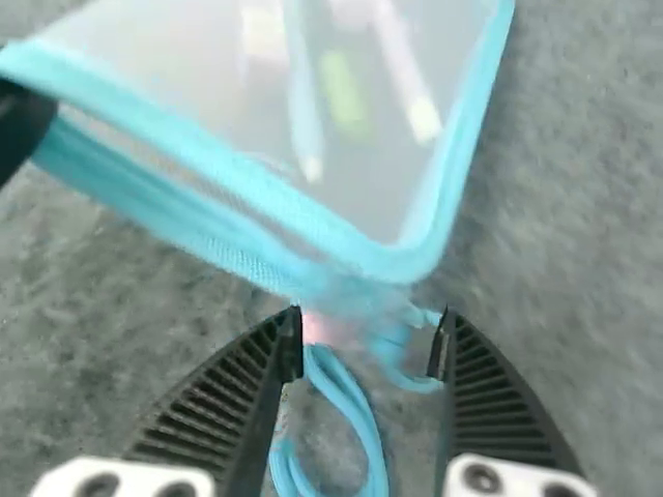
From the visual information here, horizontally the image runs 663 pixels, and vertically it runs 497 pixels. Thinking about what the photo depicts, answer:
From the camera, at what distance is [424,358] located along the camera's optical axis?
191mm

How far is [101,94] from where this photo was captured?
0.373ft

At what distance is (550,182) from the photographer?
231 millimetres

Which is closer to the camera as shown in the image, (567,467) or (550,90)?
(567,467)

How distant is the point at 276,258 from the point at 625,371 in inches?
6.10

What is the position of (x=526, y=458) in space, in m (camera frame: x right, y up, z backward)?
(0.032, -0.036, -0.081)

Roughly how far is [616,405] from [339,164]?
0.482 ft

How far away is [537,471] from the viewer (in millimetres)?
75

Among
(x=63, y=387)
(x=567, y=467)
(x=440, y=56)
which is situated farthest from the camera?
(x=440, y=56)

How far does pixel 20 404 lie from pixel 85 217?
0.080 meters

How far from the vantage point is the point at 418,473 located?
17.8 cm

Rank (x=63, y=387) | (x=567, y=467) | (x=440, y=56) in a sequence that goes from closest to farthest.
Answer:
(x=567, y=467) → (x=63, y=387) → (x=440, y=56)

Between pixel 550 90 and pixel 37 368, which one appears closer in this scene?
pixel 37 368

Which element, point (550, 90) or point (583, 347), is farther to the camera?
point (550, 90)

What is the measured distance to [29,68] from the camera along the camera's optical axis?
0.358 feet

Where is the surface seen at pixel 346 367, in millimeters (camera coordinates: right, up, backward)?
(2, -48, -190)

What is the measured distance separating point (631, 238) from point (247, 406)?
0.685 ft

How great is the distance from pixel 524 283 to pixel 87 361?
184mm

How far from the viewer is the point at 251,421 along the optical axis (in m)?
0.090

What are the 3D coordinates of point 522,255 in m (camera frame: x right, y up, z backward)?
(0.081, -0.003, -0.209)

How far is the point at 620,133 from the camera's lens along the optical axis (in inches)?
9.51

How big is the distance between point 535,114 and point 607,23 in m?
0.077

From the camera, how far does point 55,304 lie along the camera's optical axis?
0.195m
